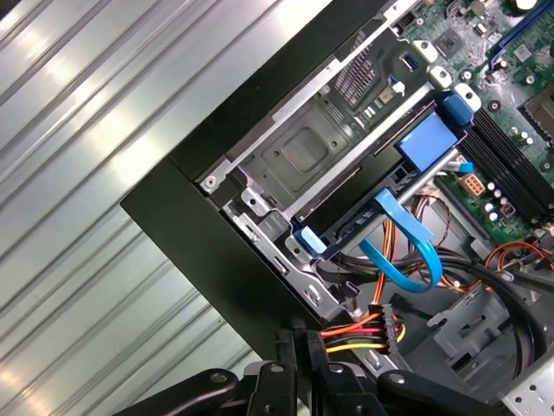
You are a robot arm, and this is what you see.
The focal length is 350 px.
Input: Estimate the camera's range to the spot at <423, 253>. In centimeters, please.
Output: ~17.6 centimeters
Input: Estimate the camera's range to the spot at <315, 319>. In centimeters, please.
Output: ~17.5 centimeters
Input: Estimate the camera's range to the spot at <401, 121>. In centimeters, please.
Output: ~18.9 centimeters
Input: Estimate the camera's range to the disk at <351, 225>. In centimeters, please.
Output: ~19.5 centimeters
Input: Estimate the camera's range to the spot at <541, 322>. In centimeters, please.
Output: ~25.0 centimeters
Input: Estimate the camera's range to the spot at <59, 225>. In centimeters, please.
Output: ~35.3 centimeters
Input: How far is the disk at <351, 225> away from the spot at <226, 214>, in centimeters?
Output: ~7.0 centimeters
Input: Depth of the spot at <226, 214> from the viewer, in centimeters?
Output: ~17.9 centimeters
